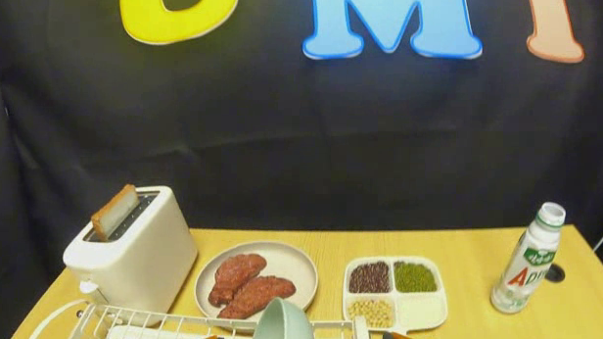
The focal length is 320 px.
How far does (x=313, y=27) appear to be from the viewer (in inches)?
21.39

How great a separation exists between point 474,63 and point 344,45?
25.8cm

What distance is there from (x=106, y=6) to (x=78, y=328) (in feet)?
2.327

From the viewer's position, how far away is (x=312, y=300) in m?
0.442

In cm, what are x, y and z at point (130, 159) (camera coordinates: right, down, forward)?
(-39.7, -4.0, 67.6)

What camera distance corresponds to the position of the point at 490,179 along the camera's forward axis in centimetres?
63.6

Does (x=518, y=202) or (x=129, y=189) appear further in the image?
(x=518, y=202)

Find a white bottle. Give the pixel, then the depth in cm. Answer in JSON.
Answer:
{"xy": [530, 260], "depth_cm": 31.6}

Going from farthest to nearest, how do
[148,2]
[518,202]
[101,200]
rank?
1. [101,200]
2. [518,202]
3. [148,2]

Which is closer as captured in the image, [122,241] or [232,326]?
[232,326]

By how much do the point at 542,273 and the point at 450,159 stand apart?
0.360 metres

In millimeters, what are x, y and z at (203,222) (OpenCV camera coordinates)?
(-240, 143, 743)

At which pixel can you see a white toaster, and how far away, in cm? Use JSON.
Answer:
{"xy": [134, 252], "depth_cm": 37.3}

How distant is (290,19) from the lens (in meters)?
0.539

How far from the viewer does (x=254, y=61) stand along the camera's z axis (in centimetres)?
57.9

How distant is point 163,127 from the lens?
643mm

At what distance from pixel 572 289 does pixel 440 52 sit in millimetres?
556

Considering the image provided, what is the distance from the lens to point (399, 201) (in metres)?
0.680

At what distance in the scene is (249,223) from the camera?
734mm
